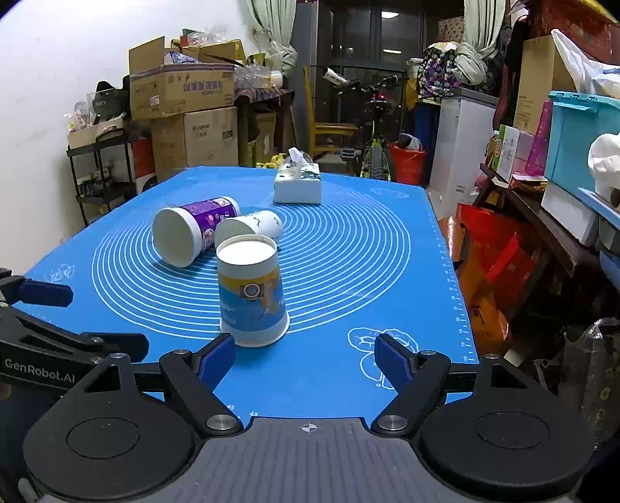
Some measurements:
Quick one: depth of pixel column 140, row 173 in centimeters? -> About 118.0 centimetres
How far is pixel column 361, row 180 from pixel column 140, row 173 in centimeters? -> About 108.7 centimetres
Check the photo: how much farther is pixel column 238, row 72 than pixel column 145, row 497 in centimeters? -> About 118.1 centimetres
I wonder if pixel column 329, row 211 is further away from the camera than pixel column 443, row 230. Return a boolean. -> False
Relative to the camera, is pixel column 149, row 278 nearer than pixel column 361, row 180? Return a boolean. -> True
